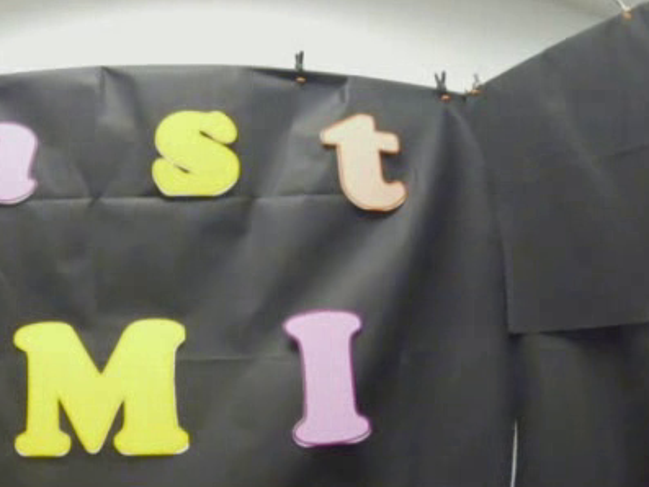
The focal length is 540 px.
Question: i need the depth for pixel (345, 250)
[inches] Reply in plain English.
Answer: Pixel (345, 250) sits about 50.1in away.

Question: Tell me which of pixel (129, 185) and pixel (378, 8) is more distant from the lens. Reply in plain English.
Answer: Pixel (378, 8) sits farther back.

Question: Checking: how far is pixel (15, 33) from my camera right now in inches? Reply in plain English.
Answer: I'd estimate 47.0in.

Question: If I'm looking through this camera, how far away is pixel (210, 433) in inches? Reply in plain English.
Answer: Its depth is about 40.2in.

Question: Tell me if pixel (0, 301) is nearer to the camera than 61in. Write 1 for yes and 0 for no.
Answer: 1

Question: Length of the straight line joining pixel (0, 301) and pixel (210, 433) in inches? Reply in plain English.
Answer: That's roughly 22.0in.

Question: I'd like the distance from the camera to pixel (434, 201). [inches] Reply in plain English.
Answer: The depth is 53.3in.

